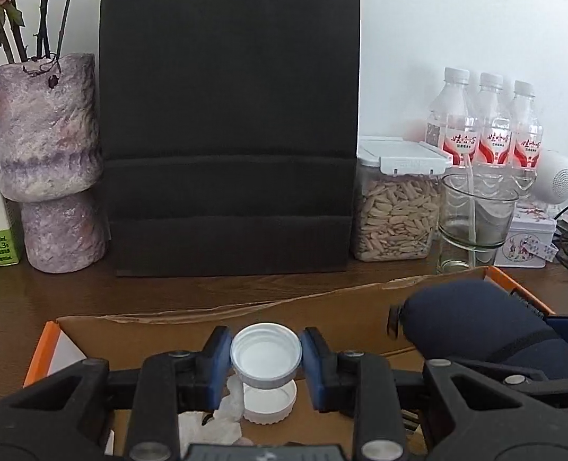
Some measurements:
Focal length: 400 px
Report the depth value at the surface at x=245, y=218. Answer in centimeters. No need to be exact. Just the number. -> 40
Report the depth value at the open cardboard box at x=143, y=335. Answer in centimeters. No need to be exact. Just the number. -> 24
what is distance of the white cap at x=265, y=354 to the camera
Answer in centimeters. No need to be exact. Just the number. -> 13
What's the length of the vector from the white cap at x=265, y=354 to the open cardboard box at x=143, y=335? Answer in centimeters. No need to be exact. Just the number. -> 14
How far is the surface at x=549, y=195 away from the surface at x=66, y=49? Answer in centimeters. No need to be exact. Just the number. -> 69
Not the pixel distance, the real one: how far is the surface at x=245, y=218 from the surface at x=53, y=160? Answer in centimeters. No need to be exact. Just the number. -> 21
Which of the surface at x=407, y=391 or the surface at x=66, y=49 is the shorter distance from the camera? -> surface at x=407, y=391
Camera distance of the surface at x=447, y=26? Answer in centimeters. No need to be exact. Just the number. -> 44
